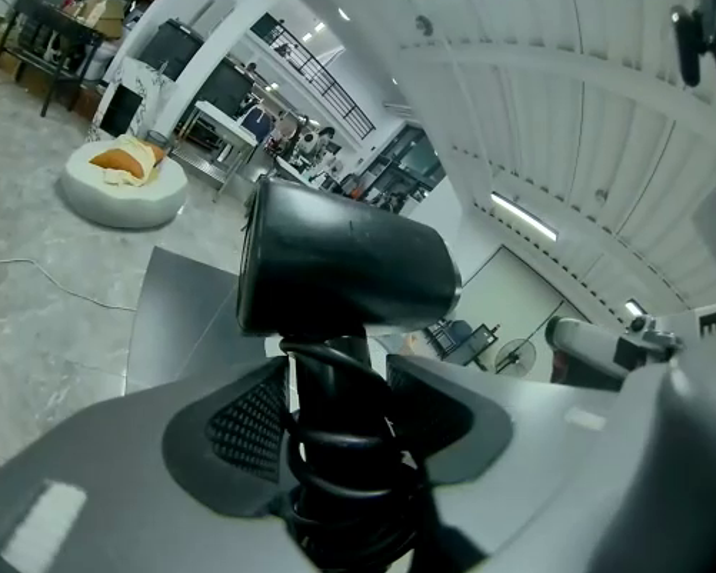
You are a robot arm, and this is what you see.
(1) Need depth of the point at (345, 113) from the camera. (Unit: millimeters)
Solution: The point at (345, 113) sits about 7025 millimeters away.
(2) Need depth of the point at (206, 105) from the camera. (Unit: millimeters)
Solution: The point at (206, 105) sits about 1369 millimeters away.
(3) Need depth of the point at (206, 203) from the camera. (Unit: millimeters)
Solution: The point at (206, 203) sits about 1784 millimeters away.
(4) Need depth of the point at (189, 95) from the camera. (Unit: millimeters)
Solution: The point at (189, 95) sits about 1228 millimeters away.
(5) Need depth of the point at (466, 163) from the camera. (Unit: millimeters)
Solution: The point at (466, 163) sits about 3414 millimeters away.
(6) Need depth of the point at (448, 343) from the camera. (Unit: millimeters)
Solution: The point at (448, 343) sits about 4094 millimeters away.
